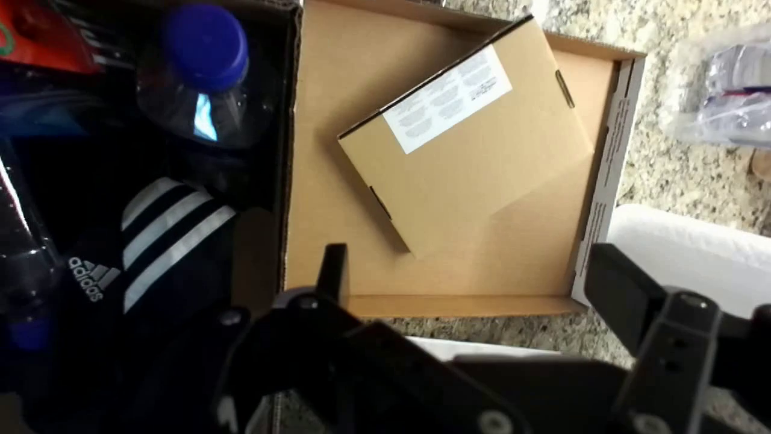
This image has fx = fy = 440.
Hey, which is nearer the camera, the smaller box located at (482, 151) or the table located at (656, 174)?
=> That would be the smaller box.
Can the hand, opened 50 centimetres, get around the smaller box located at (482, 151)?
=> yes
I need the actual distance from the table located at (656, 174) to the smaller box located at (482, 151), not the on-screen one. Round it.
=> Best guess: 31 centimetres.
